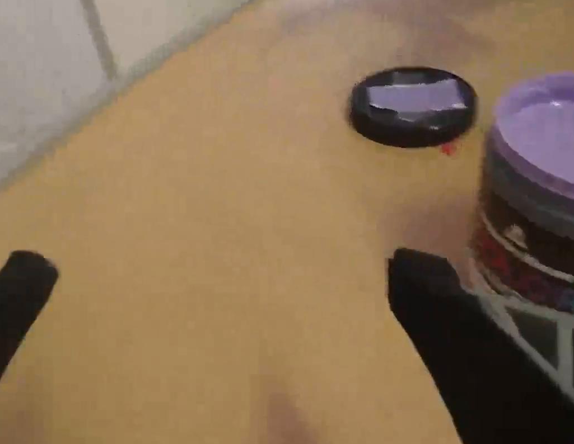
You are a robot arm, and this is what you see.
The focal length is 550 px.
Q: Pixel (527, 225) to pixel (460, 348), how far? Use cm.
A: 8.8 centimetres
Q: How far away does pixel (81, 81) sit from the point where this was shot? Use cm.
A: 120.5 centimetres
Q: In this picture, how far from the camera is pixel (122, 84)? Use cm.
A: 37.8 centimetres
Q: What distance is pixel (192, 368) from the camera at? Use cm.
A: 21.1 centimetres
